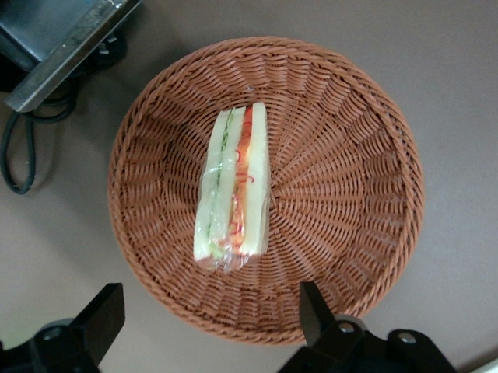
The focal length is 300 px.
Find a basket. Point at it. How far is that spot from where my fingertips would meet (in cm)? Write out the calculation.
Where the fingertips would meet: at (228, 287), depth ~ 16.3 cm
Basket: at (349, 193), depth ~ 30.3 cm
Forward = object depth - fingertip depth = 30.3 - 16.3 = 14.0 cm
Right of the fingertips ~ 11.1 cm
Down from the fingertips ~ -4.9 cm
Distance = sqrt(forward**2 + right**2 + down**2) = sqrt(14.0**2 + 11.1**2 + (-4.9)**2) = 18.5 cm
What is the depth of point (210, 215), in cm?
22.5
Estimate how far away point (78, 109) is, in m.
0.34
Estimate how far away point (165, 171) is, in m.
0.33
